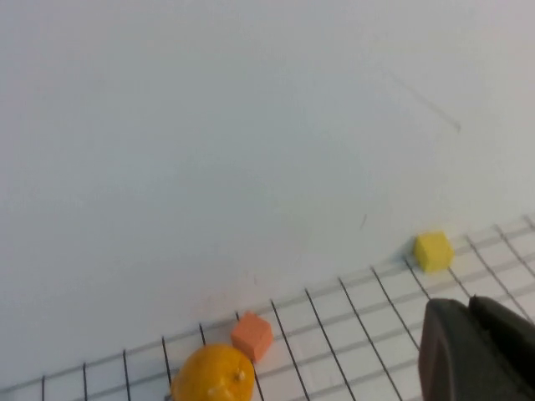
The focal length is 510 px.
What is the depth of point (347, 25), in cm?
44.8
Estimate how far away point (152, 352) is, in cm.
65.5
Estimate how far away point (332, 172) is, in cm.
56.1
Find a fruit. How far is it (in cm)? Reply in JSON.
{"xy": [213, 377], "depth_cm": 53.5}
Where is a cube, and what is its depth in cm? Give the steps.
Position in the image: (251, 332)
Endpoints: (236, 324), (269, 348)
Size in the image = sqrt((269 - 236)^2 + (348 - 324)^2) = 41 px
True size: about 5.1 cm
Depth = focal length * true size / size in the image = 510 * 5.1 / 41 = 63.4 cm
